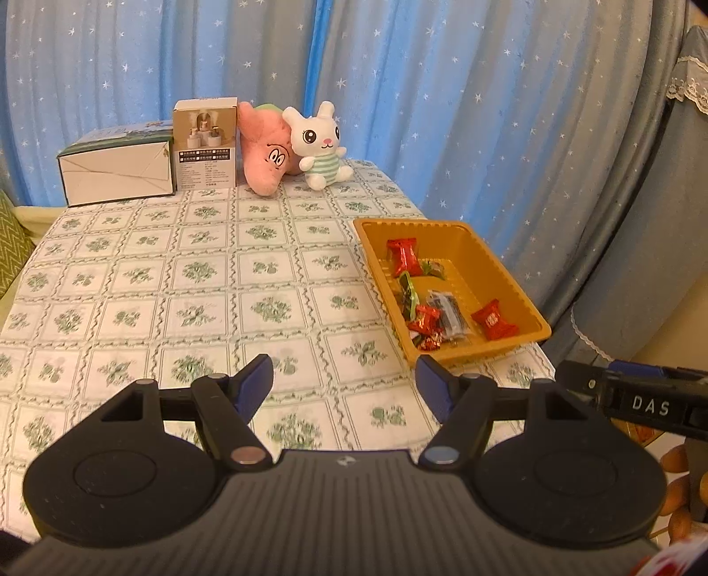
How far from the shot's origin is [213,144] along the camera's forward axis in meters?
0.604

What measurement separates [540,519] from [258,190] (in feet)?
2.200

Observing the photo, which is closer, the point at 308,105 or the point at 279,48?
the point at 279,48

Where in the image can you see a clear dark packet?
(449, 312)

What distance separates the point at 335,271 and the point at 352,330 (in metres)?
0.120

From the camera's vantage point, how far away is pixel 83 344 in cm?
32.4

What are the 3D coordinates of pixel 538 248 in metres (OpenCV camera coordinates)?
(0.754, -0.123, 1.137)

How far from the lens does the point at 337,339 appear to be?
41.0 centimetres

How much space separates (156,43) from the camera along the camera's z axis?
661mm

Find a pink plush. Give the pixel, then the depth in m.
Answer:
(265,153), 0.654 m

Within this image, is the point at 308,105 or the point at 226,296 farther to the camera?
the point at 308,105

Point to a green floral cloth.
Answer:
(176, 288)

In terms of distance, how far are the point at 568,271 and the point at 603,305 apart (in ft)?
0.793

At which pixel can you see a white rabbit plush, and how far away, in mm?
(319, 146), 655 mm

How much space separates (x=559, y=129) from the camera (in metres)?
0.879

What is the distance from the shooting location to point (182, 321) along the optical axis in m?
0.389

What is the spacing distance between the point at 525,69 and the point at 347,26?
550 mm

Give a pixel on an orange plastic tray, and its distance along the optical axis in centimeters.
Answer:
[526, 310], 41.1 centimeters

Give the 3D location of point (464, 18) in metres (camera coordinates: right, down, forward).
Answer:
(0.336, -0.733, 0.671)

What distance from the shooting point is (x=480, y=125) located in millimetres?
860

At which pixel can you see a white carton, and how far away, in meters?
(117, 170), 0.543 meters

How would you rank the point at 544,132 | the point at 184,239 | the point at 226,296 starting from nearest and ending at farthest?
1. the point at 226,296
2. the point at 184,239
3. the point at 544,132

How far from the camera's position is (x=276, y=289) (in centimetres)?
46.0
